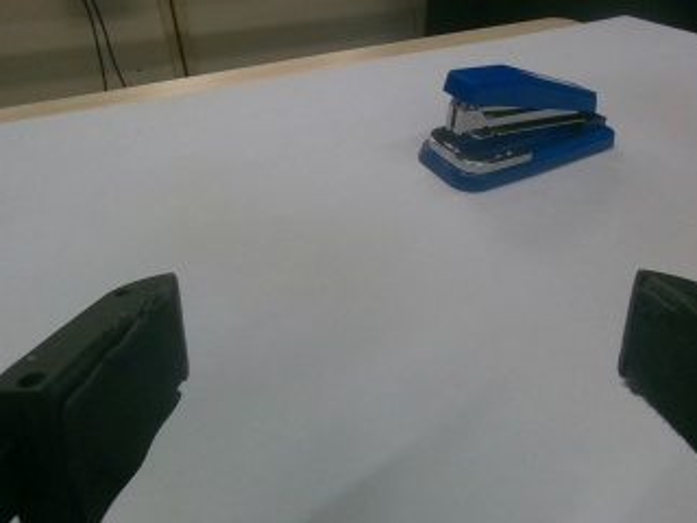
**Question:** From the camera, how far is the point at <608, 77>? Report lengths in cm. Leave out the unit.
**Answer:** 42.7

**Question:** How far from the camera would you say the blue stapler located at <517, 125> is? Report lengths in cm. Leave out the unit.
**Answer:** 28.7

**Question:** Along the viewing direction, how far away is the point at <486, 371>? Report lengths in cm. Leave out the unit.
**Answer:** 18.1

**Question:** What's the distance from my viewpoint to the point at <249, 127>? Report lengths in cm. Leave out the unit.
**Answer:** 34.0

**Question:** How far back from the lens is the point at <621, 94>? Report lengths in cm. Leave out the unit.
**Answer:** 39.5

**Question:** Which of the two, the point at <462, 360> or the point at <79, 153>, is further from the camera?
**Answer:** point at <79, 153>

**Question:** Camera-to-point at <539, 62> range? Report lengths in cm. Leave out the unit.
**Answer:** 45.5

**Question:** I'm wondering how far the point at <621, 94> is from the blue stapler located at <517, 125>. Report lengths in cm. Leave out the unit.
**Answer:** 17.8

